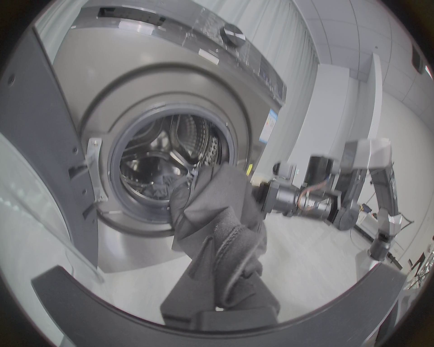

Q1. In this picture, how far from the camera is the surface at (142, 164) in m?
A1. 0.483 m

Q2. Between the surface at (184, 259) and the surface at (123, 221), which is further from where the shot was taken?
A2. the surface at (184, 259)

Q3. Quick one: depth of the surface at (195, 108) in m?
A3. 0.213 m

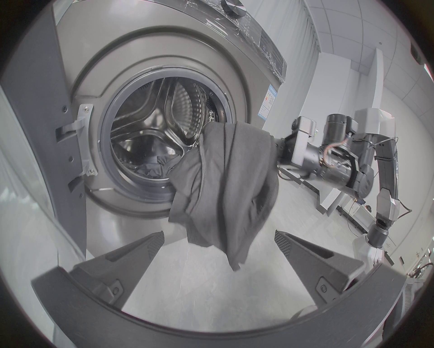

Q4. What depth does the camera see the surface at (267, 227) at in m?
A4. 0.789 m

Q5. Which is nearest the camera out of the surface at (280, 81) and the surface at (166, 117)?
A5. the surface at (280, 81)

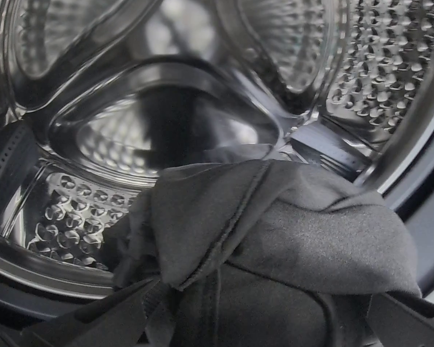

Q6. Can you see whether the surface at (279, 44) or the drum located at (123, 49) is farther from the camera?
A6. the surface at (279, 44)

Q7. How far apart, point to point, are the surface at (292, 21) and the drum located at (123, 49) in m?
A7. 0.229 m

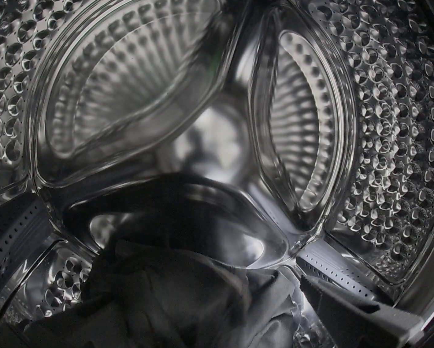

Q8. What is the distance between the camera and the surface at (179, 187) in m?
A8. 0.181 m

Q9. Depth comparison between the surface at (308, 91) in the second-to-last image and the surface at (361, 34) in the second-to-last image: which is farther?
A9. the surface at (308, 91) in the second-to-last image

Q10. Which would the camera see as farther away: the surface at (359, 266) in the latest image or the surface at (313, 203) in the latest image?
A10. the surface at (313, 203) in the latest image

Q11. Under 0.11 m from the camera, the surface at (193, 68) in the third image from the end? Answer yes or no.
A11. no

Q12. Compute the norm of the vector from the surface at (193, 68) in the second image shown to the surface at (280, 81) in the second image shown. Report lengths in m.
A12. 0.310 m

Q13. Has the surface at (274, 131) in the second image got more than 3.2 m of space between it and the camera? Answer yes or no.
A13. no

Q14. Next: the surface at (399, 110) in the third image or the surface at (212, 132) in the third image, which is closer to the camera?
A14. the surface at (399, 110) in the third image

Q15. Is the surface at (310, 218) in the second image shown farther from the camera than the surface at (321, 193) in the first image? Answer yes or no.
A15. yes

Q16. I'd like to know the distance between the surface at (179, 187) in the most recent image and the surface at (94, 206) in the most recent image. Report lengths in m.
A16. 0.127 m

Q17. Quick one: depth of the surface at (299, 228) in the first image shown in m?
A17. 0.995 m

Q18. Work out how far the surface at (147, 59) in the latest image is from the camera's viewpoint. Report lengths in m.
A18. 0.159 m

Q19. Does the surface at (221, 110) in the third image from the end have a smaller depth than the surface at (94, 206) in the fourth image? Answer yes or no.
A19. no

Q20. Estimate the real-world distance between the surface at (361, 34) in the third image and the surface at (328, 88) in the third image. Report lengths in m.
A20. 0.106 m

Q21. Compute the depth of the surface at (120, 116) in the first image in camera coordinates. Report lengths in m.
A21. 0.149 m

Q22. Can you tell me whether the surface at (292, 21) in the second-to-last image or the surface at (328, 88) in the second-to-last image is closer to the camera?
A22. the surface at (292, 21) in the second-to-last image

